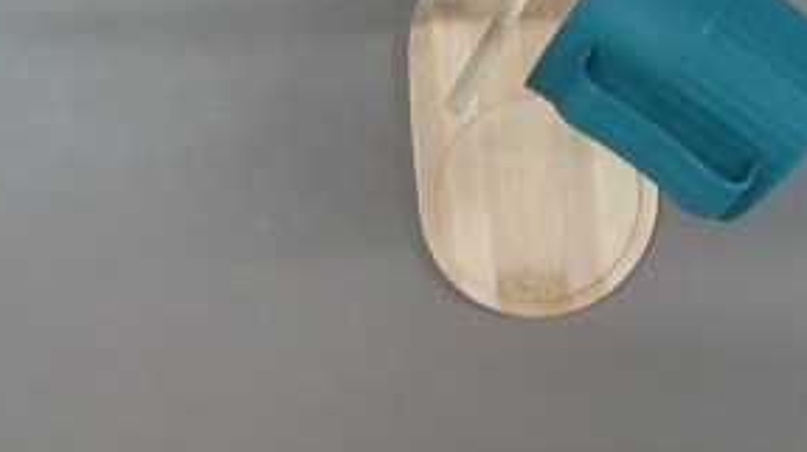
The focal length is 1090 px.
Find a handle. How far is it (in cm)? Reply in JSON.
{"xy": [704, 195], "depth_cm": 38.0}
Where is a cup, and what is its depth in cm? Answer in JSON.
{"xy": [698, 74], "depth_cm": 37.8}
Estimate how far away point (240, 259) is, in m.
0.66
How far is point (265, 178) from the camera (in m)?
0.65
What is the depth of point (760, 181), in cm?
38.5
